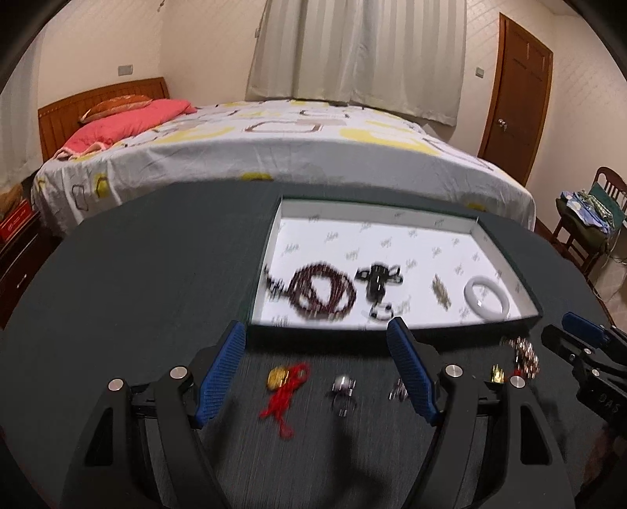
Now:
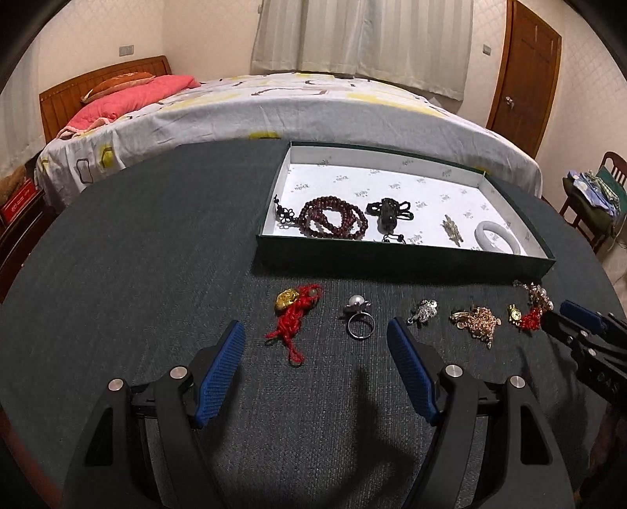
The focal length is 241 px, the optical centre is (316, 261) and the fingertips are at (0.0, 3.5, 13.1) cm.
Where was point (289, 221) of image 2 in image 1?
[279, 293]
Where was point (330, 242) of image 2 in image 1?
[317, 330]
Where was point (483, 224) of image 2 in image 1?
[473, 280]
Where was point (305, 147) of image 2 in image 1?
[296, 201]
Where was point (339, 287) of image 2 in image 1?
[326, 365]
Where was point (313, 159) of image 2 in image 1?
[304, 214]
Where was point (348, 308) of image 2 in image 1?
[334, 389]
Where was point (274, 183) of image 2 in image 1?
[265, 246]
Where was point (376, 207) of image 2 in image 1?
[366, 274]
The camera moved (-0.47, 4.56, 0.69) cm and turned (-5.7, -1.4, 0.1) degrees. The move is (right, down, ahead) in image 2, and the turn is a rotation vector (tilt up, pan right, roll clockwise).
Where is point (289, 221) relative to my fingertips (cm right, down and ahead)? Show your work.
Same point in image 1: (279, 293)
Lens distortion: small
Without the rotation = (279, 293) rotated by (5.7, 1.4, -0.1) degrees = (285, 269)
Shift in y = 269 - 221 = 48 px
Pixels from centre = 269 - 261 = 8 px
Depth = (focal length × move down - pixels from centre × move ahead) / shift = (241 × 4.56 - 8 × 0.69) / 48 = (1098.96 - 5.52) / 48 = 1093.44 / 48 = 22.8 cm
Right of the camera = (x - centre x) × depth / focal length = (289 - 316) × 22.8 / 241 = -2.6 cm
Down from the camera = (y - centre y) × depth / focal length = (221 - 261) × 22.8 / 241 = -3.8 cm
From the fingertips = (right, down, depth) - fingertips = (-2.6, -3.8, 22.8) - (0.0, 3.5, 13.1) = (-2.6, -7.3, 9.7) cm
Would the fingertips close on that exact spot? no
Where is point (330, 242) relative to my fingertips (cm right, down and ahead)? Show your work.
Same point in image 1: (317, 330)
Lens distortion: small
Without the rotation = (317, 330) rotated by (5.7, 1.4, -0.1) degrees = (323, 305)
Shift in y = 305 - 242 = 63 px
Pixels from centre = 305 - 261 = 44 px
Depth = (focal length × move down - pixels from centre × move ahead) / shift = (241 × 4.56 - 44 × 0.69) / 63 = (1098.96 - 30.36) / 63 = 1068.6 / 63 = 17.0 cm
Right of the camera = (x - centre x) × depth / focal length = (330 - 316) × 17.0 / 241 = 1.0 cm
Down from the camera = (y - centre y) × depth / focal length = (242 - 261) × 17.0 / 241 = -1.3 cm
From the fingertips = (right, down, depth) - fingertips = (1.0, -1.3, 17.0) - (0.0, 3.5, 13.1) = (1.0, -4.8, 3.9) cm
Would the fingertips close on that exact spot? no
